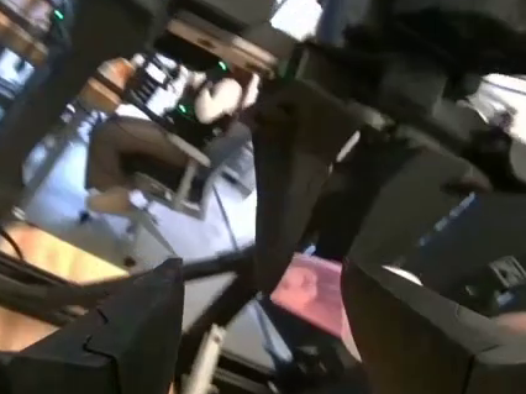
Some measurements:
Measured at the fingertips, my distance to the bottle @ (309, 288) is 4 centimeters.
